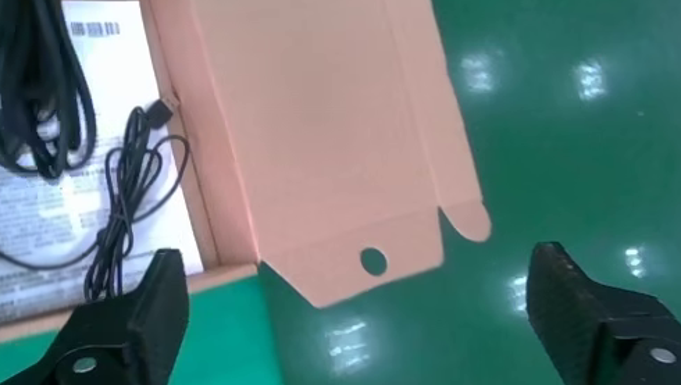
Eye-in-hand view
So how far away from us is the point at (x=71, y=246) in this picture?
Approximately 15.5 inches.
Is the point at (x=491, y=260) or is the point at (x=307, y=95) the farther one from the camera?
I'd go with the point at (x=491, y=260).
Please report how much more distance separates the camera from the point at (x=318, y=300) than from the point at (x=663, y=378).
Looks like 13.1 inches.
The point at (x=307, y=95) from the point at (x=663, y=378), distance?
They're about 15.5 inches apart.
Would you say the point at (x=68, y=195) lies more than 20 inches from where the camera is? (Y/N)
N.
